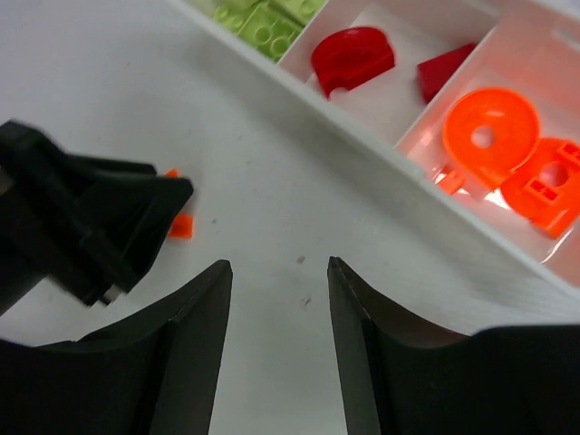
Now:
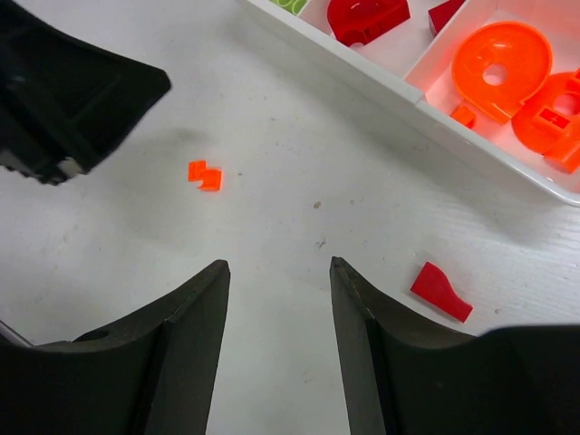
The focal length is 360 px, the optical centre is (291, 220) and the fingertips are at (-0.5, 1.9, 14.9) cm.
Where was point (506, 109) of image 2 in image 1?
[495, 175]
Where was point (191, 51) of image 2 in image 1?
[152, 77]
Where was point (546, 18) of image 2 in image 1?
[534, 85]
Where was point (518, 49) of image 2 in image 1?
[509, 117]
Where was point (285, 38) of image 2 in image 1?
[260, 76]
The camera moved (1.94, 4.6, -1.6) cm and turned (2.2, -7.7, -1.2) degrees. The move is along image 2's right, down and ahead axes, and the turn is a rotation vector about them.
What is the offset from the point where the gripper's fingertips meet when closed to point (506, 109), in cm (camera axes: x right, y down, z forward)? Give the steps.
Same point in image 1: (495, 175)
Lens distortion: small
Without the rotation = (495, 175) rotated by (-2.2, 7.7, 1.2) degrees = (564, 191)
Shift in y = 191 − 109 = 82 px
Pixels from centre = 191 − 220 = -29 px
Depth = (focal length × move down − pixels from centre × move ahead) ÷ shift = (360 × 4.6 − (-29) × (-1.6)) ÷ 82 = (1656 − 46.4) ÷ 82 = 1609.6 ÷ 82 = 19.6 cm
Right of the camera = (x − centre x) × depth ÷ focal length = (506 − 291) × 19.6 ÷ 360 = 11.7 cm
Down from the camera = (y − centre y) × depth ÷ focal length = (109 − 220) × 19.6 ÷ 360 = -6.0 cm
Offset = (right, down, depth) − fingertips = (11.7, -6.0, 19.6) − (-0.5, 1.9, 14.9) = (12.2, -7.9, 4.7) cm
Between the fingers? no
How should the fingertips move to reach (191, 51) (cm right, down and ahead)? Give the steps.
Same point in image 1: (152, 77)
Lens distortion: small
Without the rotation = (152, 77) rotated by (-2.2, 7.7, 1.2) degrees = (209, 96)
Shift in y = 96 − 51 = 45 px
Pixels from centre = 96 − 220 = -124 px
Depth = (focal length × move down − pixels from centre × move ahead) ÷ shift = (360 × 4.6 − (-124) × (-1.6)) ÷ 45 = (1656 − 198.4) ÷ 45 = 1457.6 ÷ 45 = 32.4 cm
Right of the camera ≈ -9.1 cm
Down from the camera ≈ -15.4 cm
Offset = (right, down, depth) − fingertips = (-9.1, -15.4, 32.4) − (-0.5, 1.9, 14.9) = (-8.6, -17.3, 17.5) cm
Between the fingers? no
